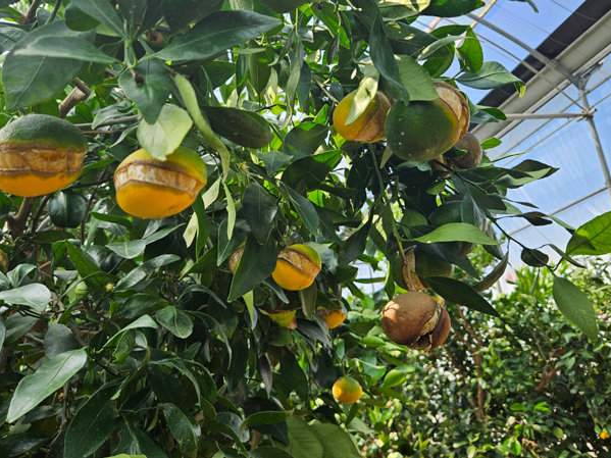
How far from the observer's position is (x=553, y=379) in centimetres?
236

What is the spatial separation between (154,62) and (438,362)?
2582 mm

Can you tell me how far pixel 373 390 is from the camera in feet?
4.14

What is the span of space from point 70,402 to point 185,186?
1.37ft

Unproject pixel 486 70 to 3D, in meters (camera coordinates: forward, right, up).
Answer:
(0.64, 0.22, 0.19)

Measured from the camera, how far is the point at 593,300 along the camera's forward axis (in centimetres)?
240

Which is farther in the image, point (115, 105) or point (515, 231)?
point (515, 231)

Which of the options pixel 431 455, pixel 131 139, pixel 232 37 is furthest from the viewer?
pixel 431 455

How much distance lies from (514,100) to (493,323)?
4851mm

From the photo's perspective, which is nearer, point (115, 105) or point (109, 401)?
point (109, 401)

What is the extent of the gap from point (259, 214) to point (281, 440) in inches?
14.0

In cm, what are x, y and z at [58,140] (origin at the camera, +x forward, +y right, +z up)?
(40, -19, 7)

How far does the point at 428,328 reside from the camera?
56 cm

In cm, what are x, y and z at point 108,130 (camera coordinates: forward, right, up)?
(57, -21, 11)

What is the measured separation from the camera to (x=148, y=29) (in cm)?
36

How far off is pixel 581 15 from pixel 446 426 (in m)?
4.60

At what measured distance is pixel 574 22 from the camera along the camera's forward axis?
5.23 metres

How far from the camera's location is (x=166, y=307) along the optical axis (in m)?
0.56

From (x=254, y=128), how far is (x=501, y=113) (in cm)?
40

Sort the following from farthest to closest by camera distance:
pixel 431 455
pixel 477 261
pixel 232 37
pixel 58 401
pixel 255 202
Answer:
pixel 477 261 > pixel 431 455 > pixel 58 401 > pixel 255 202 > pixel 232 37

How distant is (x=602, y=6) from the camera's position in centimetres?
500

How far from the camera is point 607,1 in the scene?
194 inches

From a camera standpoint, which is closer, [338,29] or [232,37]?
[232,37]
